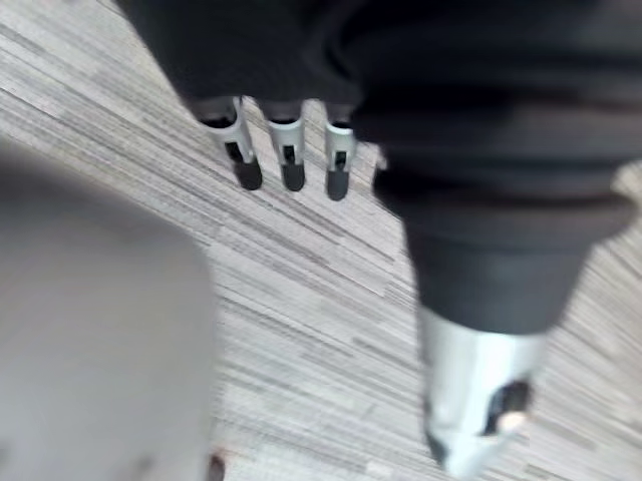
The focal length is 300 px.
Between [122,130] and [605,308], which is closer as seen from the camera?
[122,130]

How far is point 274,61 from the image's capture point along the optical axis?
0.055 metres

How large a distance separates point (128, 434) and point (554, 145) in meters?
0.201

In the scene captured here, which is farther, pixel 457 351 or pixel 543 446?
pixel 543 446

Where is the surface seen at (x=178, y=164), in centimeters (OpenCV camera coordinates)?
(-26.0, -14.8, 52.5)

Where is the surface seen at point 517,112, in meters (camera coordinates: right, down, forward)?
(0.023, -0.017, 0.037)

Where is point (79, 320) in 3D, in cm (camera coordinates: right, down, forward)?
(-11.8, 3.3, 14.4)

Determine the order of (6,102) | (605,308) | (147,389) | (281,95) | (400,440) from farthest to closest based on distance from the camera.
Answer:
(605,308) > (400,440) > (6,102) > (147,389) > (281,95)

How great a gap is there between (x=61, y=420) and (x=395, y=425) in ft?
2.073

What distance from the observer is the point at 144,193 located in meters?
0.497

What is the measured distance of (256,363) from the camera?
0.532 meters

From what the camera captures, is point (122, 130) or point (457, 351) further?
point (122, 130)

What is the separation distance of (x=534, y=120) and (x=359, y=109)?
0.092 feet

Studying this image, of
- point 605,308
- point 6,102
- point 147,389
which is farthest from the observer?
point 605,308

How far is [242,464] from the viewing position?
1.640 ft

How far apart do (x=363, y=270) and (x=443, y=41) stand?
2.036 feet

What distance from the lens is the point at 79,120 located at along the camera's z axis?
475mm

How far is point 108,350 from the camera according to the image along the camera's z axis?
0.146 m

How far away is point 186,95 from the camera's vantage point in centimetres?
7.3

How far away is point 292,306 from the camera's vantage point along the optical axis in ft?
1.884

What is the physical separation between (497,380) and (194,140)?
1.925 feet

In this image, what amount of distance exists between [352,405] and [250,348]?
23.8cm

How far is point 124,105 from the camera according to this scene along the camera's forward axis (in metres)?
0.504
